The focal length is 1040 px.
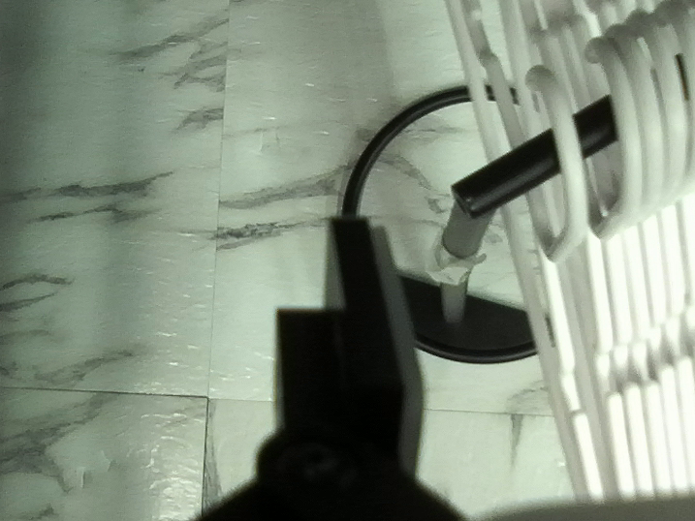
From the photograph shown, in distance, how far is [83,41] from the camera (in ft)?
2.17

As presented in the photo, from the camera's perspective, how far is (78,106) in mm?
655

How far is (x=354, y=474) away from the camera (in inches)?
4.18

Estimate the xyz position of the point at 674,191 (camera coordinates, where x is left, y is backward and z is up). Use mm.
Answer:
(-84, -288, 18)

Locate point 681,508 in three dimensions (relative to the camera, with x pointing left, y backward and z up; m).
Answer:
(-0.026, -0.085, -0.019)

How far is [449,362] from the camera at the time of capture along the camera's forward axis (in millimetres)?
610

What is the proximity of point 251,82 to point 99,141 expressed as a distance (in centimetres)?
10.1

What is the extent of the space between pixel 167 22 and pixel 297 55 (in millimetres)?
85

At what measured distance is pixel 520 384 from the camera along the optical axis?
1.985ft

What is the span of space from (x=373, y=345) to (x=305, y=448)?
1.7cm

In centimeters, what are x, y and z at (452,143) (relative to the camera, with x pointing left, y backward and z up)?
(-5.9, -62.8, 6.7)

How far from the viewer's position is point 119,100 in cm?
65.2

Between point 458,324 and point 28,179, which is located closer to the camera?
point 458,324

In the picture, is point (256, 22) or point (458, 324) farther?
point (256, 22)

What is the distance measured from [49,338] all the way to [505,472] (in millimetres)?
278

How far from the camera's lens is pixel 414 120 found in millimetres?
631

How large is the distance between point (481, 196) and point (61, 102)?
448 mm

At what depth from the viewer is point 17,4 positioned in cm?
66.9

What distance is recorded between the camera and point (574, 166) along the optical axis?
0.27 m

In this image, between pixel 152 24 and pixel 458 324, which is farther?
pixel 152 24

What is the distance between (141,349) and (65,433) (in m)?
0.07
